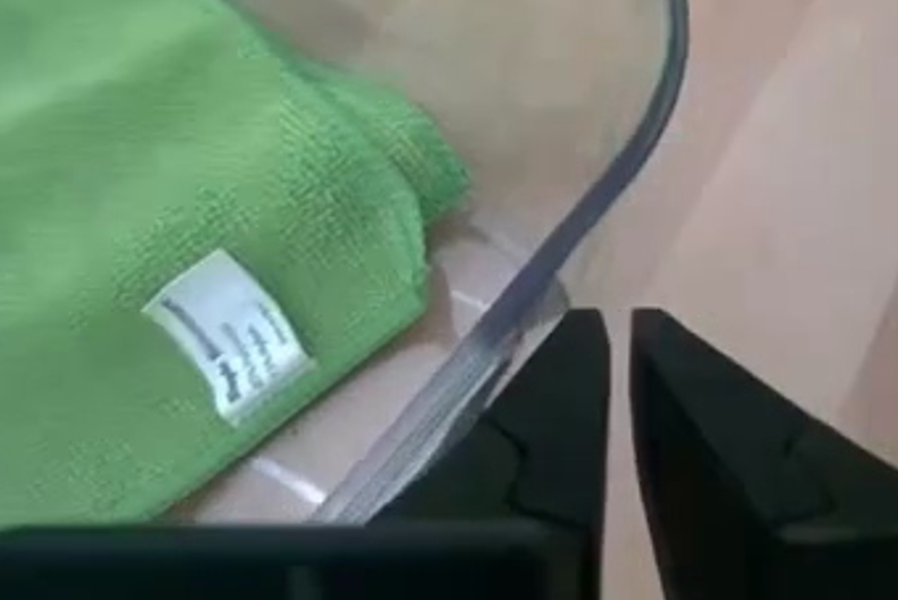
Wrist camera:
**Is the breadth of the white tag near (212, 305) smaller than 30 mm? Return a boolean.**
true

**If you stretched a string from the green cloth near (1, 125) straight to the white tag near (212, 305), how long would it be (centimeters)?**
6

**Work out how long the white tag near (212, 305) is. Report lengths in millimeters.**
30

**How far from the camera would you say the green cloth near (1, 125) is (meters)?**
0.18

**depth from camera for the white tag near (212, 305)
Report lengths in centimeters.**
17

